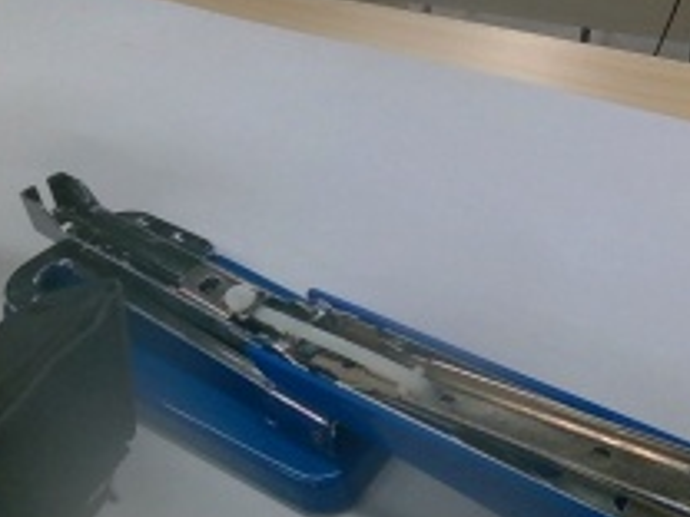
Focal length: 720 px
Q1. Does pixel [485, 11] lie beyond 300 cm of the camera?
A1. Nope

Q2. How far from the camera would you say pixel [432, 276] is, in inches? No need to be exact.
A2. 9 in or so.

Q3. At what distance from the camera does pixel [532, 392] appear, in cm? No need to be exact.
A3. About 14 cm.

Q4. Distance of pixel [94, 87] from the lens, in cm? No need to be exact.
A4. Somewhere near 37 cm.

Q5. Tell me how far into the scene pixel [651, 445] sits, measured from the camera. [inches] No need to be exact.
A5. I'd say 5 in.

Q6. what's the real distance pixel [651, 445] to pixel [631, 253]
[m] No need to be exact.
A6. It's about 0.11 m.

